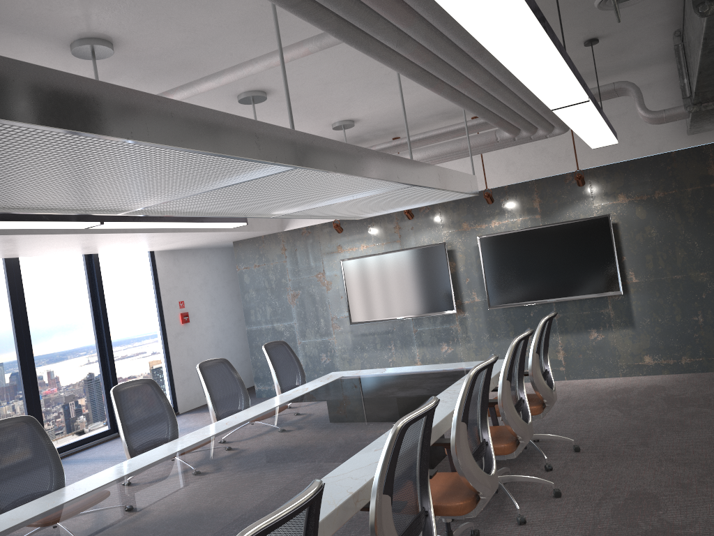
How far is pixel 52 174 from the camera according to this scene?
2585 millimetres

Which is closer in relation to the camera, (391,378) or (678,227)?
(391,378)

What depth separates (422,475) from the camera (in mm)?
2660

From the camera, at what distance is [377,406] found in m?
4.44

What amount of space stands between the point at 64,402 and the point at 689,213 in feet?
26.1

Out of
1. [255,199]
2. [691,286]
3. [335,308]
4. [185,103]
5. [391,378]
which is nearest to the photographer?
[185,103]

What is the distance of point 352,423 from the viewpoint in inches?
159

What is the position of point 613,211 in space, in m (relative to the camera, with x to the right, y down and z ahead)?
(3.05, -0.68, 7.35)

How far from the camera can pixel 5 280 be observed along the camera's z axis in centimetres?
752

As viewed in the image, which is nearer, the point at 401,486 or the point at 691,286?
the point at 401,486

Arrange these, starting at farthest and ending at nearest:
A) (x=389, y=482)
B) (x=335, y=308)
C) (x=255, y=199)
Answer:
1. (x=335, y=308)
2. (x=255, y=199)
3. (x=389, y=482)

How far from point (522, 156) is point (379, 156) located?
13.9 feet

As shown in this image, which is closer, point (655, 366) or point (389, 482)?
point (389, 482)

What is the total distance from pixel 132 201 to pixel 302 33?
1.61 metres

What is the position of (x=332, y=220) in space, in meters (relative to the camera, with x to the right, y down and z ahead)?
(-0.36, -0.69, 9.10)

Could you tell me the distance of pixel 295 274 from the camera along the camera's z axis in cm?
945

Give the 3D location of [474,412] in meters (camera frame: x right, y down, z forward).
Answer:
(0.66, 0.81, 3.48)

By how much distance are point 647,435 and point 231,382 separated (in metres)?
3.57

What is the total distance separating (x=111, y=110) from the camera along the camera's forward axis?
212 centimetres

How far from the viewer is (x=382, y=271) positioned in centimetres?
864

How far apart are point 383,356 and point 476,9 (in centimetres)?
725

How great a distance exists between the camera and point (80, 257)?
8.51 meters

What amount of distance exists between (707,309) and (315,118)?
4850 mm
